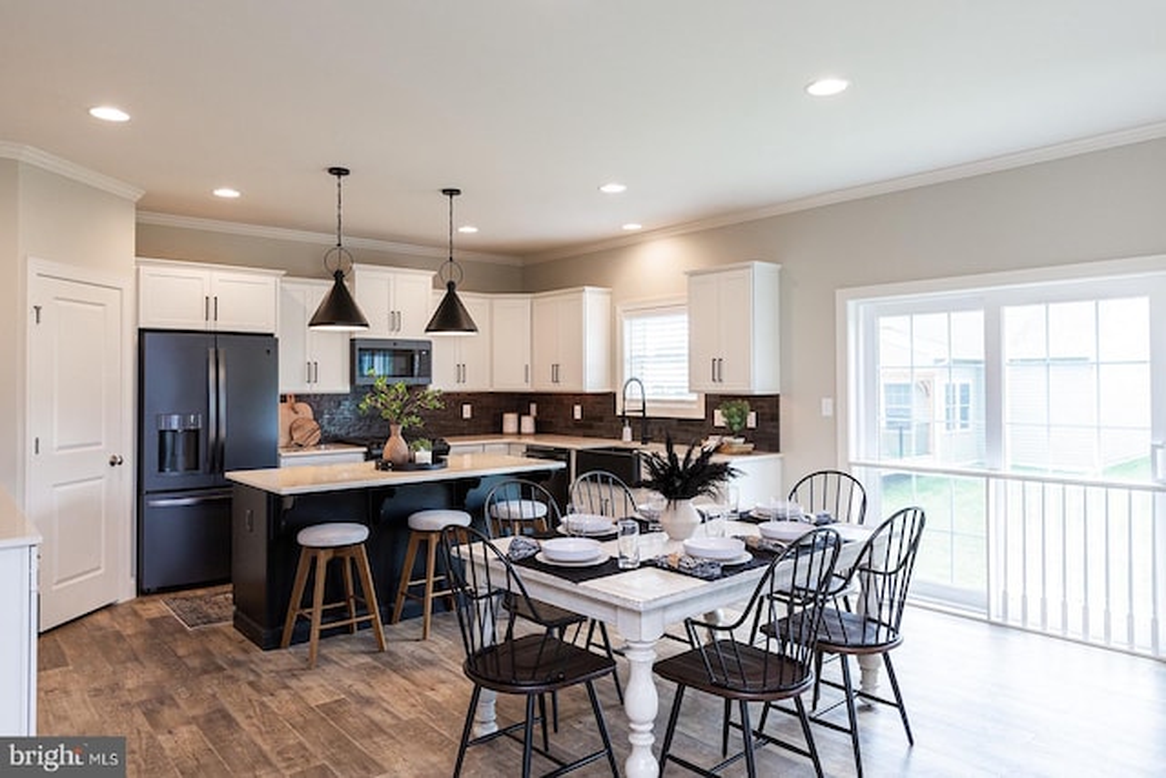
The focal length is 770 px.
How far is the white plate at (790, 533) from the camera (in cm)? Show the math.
Endpoints: (757, 527), (815, 527)
Physical span ≈ 23.5 cm
Span in pixels = 815 − 757 = 58 px
Depth = focal length × physical span / span in pixels = 770 × 23.5 / 58 = 312.0 cm
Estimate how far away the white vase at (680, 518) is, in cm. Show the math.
Endpoints: (680, 499), (680, 541)
Physical span ≈ 16.9 cm
Span in pixels = 541 − 499 = 42 px
Depth = focal length × physical span / span in pixels = 770 × 16.9 / 42 = 309.8 cm
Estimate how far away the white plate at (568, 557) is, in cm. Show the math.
Endpoints: (536, 554), (607, 560)
Physical span ≈ 25.6 cm
Span in pixels = √((607 − 536)² + (560 − 554)²) = 71 px
Depth = focal length × physical span / span in pixels = 770 × 25.6 / 71 = 277.6 cm
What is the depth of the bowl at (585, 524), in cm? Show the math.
Endpoints: (561, 523), (615, 526)
Physical span ≈ 23.1 cm
Span in pixels = √((615 − 561)² + (526 − 523)²) = 54 px
Depth = focal length × physical span / span in pixels = 770 × 23.1 / 54 = 329.4 cm
